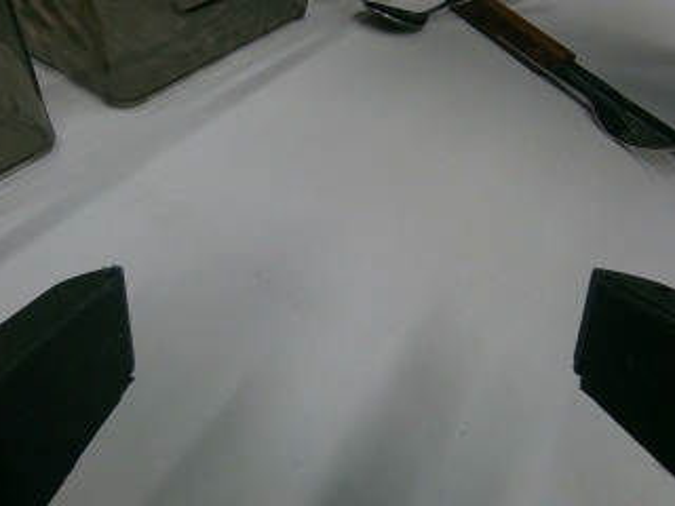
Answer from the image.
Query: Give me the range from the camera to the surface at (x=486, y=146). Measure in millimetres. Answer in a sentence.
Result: The distance between the lens and the surface at (x=486, y=146) is 231 millimetres.
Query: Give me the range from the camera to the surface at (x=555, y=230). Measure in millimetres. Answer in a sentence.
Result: The distance between the lens and the surface at (x=555, y=230) is 200 millimetres.
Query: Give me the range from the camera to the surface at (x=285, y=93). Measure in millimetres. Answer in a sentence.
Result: The distance between the lens and the surface at (x=285, y=93) is 227 millimetres.
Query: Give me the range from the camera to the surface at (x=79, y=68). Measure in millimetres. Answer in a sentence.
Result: The distance between the lens and the surface at (x=79, y=68) is 191 millimetres.
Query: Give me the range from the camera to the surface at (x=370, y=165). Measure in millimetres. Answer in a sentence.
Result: The distance between the lens and the surface at (x=370, y=165) is 204 millimetres.
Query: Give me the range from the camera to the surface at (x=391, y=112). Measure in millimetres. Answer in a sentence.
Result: The distance between the lens and the surface at (x=391, y=112) is 234 millimetres.
